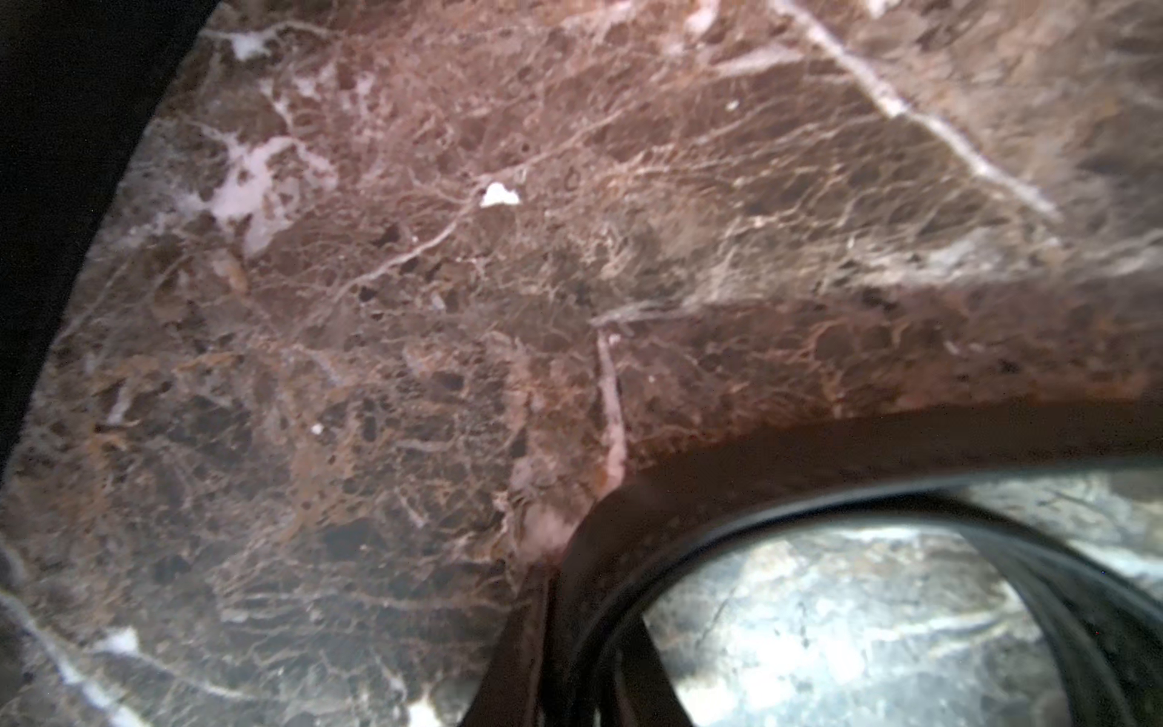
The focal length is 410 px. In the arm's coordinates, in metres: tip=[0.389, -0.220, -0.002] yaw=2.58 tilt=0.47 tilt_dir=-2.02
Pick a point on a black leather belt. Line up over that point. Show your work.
Black leather belt: at (575, 664)
Spot straight below the gripper: (572, 584)
Offset right in the image ≈ 0.002 m
Offset up in the image ≈ 0.004 m
Image right, in the arm's axes = (cos(yaw), sin(yaw)) = (cos(2.58), sin(2.58)) = (-0.846, 0.533)
Image up, in the arm's axes = (-sin(yaw), cos(yaw)) = (-0.533, -0.846)
Move = offset right × image right + offset up × image up = 0.002 × (-0.846, 0.533) + 0.004 × (-0.533, -0.846) = (-0.004, -0.002) m
Goal = tip + move = (0.389, -0.220) + (-0.004, -0.002) = (0.385, -0.222) m
Length of the move = √((-0.004)² + (-0.002)²) = 0.004 m
Lined up before moving (within 0.02 m)? 0.004 < 0.02, so yes
